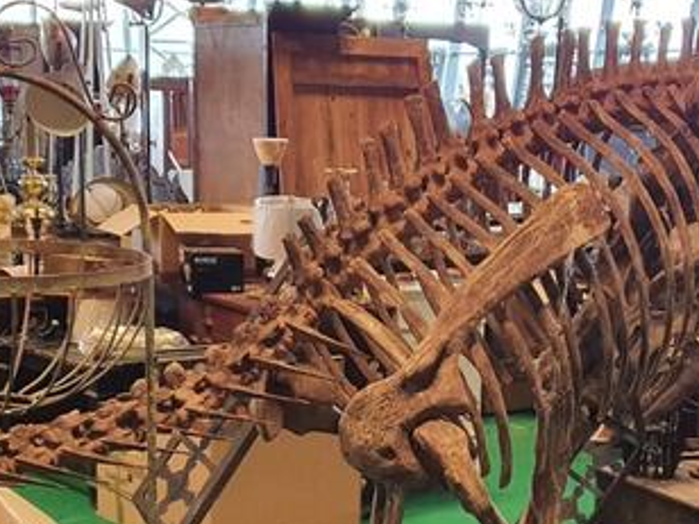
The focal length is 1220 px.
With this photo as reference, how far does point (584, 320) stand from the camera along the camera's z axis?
2.74 meters

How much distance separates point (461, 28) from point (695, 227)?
8.56m

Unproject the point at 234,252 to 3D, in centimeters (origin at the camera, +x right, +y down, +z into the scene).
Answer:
(-52, -4, 558)

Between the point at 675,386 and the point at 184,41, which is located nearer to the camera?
the point at 675,386

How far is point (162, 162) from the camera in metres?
11.5

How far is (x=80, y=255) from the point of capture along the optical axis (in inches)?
71.3

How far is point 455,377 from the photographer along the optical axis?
91.3 inches

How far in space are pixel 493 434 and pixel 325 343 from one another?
11.6 feet

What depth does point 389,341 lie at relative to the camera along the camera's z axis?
2.44 meters

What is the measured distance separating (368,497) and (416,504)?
8.8 inches

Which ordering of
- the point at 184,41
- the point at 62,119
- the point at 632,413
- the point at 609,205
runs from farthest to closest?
the point at 184,41 → the point at 62,119 → the point at 632,413 → the point at 609,205

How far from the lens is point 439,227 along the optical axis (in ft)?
9.01

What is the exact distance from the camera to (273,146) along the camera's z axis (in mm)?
5723

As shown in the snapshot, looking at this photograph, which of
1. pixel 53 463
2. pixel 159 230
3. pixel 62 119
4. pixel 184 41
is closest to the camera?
pixel 53 463

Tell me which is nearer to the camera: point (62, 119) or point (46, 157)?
point (62, 119)

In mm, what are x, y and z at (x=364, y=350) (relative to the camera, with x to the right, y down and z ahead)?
(32, 189, 2585)

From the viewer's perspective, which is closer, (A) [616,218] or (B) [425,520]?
(A) [616,218]

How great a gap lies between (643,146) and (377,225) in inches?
29.1

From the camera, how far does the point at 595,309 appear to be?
2.73 meters

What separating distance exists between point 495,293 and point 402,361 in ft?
0.75

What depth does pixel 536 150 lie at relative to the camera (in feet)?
9.33

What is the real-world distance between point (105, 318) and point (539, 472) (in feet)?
9.69

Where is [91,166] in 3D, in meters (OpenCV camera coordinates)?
(-1.75, -0.64, 8.42)
